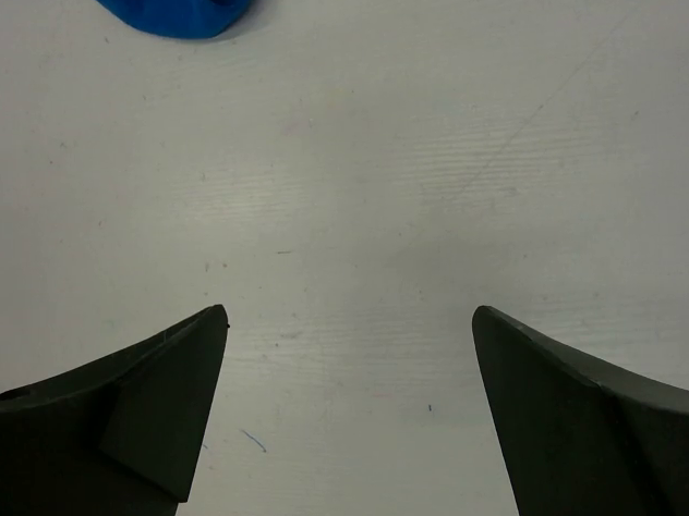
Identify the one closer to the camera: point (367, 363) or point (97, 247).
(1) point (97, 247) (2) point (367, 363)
2

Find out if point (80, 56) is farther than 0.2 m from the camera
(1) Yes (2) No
1

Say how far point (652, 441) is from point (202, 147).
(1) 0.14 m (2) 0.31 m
2

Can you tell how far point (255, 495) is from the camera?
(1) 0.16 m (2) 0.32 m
2

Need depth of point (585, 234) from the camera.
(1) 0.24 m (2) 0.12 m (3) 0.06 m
1

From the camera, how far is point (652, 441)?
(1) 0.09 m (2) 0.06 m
2

